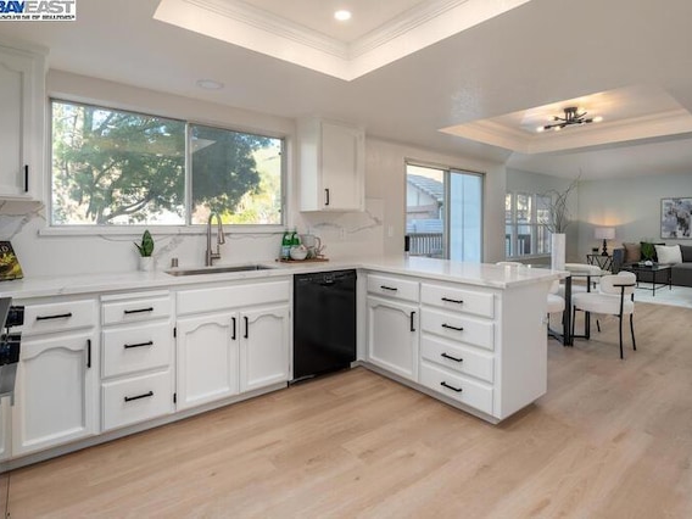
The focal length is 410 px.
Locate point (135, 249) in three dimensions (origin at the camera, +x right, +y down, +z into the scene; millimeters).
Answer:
(-1442, -71, 2804)

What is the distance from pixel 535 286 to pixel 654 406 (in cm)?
114

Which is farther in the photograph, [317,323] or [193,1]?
[317,323]

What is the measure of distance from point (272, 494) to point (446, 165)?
13.9 feet

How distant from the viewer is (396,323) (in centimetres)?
303

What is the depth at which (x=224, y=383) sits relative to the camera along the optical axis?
8.53ft

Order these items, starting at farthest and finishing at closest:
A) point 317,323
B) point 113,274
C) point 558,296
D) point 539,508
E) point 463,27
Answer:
point 558,296
point 317,323
point 113,274
point 463,27
point 539,508

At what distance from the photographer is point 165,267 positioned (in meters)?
2.93

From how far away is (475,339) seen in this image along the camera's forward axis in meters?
2.45

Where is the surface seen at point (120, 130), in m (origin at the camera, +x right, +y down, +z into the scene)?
(-1.55, -0.88, 2.80)

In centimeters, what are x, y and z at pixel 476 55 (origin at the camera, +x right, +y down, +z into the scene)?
(74, -115, 232)

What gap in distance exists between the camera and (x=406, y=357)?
9.66 feet

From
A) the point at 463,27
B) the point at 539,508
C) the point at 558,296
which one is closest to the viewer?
the point at 539,508

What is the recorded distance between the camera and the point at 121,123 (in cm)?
281

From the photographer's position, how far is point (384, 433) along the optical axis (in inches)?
92.4

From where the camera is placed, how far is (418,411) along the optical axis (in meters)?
2.63

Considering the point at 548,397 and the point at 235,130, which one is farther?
the point at 235,130

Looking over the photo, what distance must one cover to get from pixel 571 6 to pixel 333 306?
2250 millimetres

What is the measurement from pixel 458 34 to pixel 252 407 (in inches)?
97.7

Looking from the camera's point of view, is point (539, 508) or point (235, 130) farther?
point (235, 130)

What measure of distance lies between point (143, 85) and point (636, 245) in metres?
9.26

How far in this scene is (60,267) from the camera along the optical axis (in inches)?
99.0

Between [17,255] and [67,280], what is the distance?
43 cm
